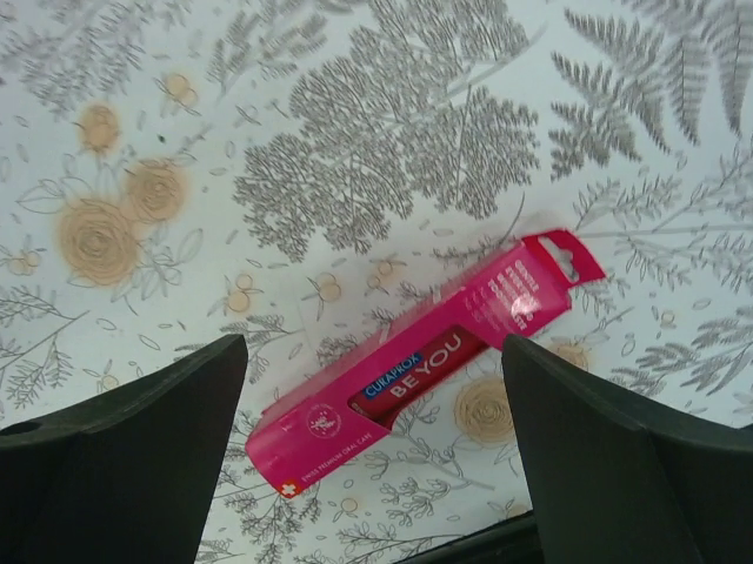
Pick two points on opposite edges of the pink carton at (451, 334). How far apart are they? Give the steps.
Physical size ≈ 18.0 cm
Edge pixels: (257, 469), (582, 244)
Apparent size = √((582 − 257)² + (469 − 244)²) = 395 px
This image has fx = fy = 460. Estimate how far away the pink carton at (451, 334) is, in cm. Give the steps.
Distance = focal length × physical size / apparent size = 460 × 18.0 / 395 = 21.0 cm
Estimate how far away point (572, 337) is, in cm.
22.9
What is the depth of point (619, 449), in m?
0.078
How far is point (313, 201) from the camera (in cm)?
22.3
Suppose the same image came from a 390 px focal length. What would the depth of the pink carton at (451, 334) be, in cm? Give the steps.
Distance = focal length × physical size / apparent size = 390 × 18.0 / 395 = 17.8 cm
